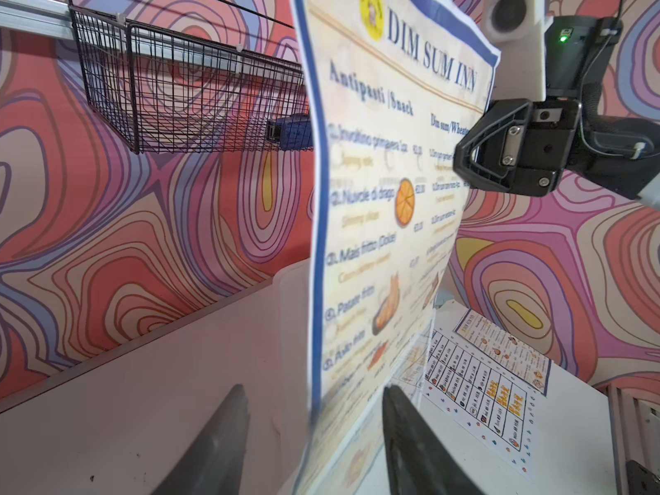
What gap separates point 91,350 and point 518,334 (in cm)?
100.2

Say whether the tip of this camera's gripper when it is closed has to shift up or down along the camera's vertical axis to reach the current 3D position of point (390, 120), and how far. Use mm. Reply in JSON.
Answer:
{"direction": "up", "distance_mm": 94}

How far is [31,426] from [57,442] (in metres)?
0.05

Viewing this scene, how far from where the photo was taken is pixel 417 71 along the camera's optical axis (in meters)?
0.12

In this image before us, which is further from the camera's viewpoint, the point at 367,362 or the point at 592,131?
the point at 592,131

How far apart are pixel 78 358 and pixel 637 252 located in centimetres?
109.7

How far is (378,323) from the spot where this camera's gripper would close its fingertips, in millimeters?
53

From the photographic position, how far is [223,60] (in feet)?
1.23

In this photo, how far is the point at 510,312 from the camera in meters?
0.81

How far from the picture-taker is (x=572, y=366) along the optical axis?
75.0cm

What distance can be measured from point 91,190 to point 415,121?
440 millimetres

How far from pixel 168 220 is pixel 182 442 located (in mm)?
325

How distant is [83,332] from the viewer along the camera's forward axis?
1.418ft

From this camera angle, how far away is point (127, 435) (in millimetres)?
372

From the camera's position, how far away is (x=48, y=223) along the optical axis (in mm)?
341

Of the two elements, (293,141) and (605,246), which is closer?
(293,141)

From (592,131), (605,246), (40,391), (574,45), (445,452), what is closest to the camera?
(445,452)

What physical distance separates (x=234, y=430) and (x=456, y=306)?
83.5 centimetres

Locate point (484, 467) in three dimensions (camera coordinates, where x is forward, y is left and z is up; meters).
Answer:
(0.468, -0.248, -0.333)

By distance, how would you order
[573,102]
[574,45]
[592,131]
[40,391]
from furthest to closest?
1. [40,391]
2. [592,131]
3. [574,45]
4. [573,102]

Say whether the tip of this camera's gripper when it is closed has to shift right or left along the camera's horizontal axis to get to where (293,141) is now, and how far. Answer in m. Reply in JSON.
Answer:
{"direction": "left", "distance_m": 0.043}

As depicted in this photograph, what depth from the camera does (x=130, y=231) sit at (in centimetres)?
42.7

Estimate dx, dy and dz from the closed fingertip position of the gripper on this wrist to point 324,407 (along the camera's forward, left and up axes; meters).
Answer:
(0.010, -0.004, -0.007)

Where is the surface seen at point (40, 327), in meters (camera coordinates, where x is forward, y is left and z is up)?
(0.383, 0.430, -0.111)

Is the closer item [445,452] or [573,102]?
[445,452]

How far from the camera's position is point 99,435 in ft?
1.19

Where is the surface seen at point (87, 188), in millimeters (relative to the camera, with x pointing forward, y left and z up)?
(358, 334, 77)
